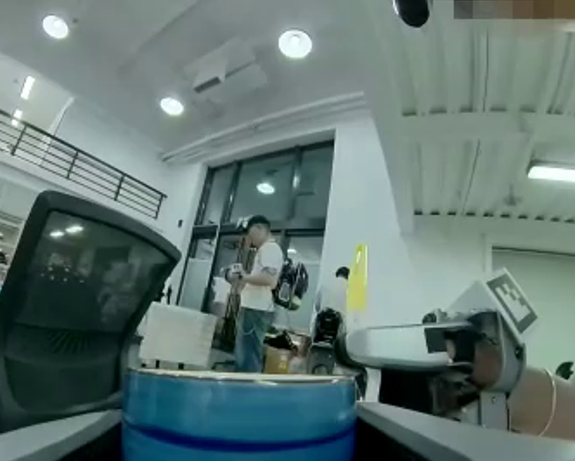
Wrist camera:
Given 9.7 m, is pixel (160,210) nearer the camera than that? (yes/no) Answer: Yes.
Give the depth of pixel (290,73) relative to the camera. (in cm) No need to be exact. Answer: 465
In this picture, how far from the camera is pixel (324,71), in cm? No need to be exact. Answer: 452
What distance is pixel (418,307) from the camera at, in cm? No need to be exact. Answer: 328
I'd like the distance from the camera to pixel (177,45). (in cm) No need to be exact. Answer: 400
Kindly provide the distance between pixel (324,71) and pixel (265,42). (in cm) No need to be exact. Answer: 111
